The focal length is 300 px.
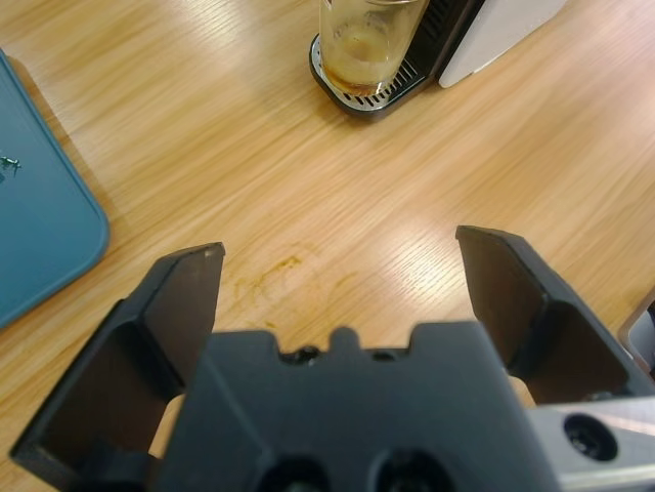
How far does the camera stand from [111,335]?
6.7 cm

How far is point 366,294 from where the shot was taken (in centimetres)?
25.2

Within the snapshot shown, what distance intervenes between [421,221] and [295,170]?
11.7cm

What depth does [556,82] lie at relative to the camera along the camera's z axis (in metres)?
0.300

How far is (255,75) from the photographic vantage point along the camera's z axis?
0.265 meters

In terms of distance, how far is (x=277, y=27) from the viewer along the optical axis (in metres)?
0.273

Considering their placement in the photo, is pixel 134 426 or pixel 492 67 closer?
pixel 134 426

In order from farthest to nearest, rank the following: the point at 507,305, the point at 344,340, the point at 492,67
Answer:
the point at 492,67 → the point at 507,305 → the point at 344,340

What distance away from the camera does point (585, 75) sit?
30.6 centimetres

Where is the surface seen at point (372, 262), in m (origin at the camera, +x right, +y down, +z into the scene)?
(0.032, -0.002, 0.256)

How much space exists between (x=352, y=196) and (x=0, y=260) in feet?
0.908

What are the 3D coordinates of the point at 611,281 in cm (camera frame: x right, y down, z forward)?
(25.6, 1.4, 27.8)

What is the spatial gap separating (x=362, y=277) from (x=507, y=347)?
0.168m

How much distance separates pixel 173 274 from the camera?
84 millimetres

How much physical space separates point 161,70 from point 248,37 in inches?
3.17

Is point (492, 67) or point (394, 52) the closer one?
point (394, 52)

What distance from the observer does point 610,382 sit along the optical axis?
0.205 ft
